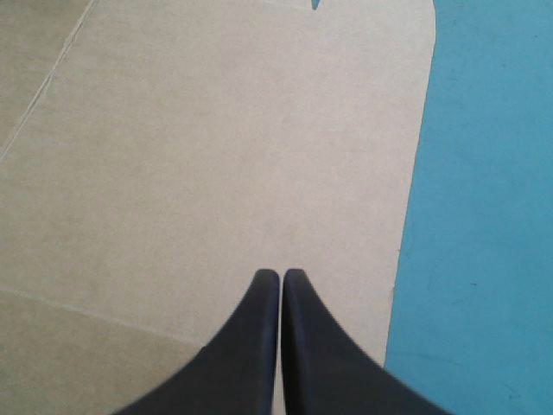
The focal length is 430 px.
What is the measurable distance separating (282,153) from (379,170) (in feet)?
0.23

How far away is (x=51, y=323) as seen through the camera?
10.04 inches

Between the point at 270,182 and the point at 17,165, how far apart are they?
0.17m

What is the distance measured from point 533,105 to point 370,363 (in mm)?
317

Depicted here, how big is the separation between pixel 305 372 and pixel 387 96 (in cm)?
28.4

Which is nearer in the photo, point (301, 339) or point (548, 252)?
point (301, 339)

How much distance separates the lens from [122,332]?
0.25 m

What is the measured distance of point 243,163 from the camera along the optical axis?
301mm

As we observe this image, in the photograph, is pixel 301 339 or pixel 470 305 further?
pixel 470 305

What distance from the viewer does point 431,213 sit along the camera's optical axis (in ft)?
0.94

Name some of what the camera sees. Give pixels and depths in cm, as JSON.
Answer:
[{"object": "cover", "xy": [276, 156], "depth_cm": 30.4}]

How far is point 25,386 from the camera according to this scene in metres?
0.24

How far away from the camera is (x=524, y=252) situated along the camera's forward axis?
0.28 metres

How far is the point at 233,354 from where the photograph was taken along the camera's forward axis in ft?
0.25

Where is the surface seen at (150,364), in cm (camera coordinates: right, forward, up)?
(-7.1, 24.7, -10.1)

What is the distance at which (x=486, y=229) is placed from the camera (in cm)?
28.3

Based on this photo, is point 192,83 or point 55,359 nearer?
point 55,359

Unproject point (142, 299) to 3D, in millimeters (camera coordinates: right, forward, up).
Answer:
(-81, 261, -68)
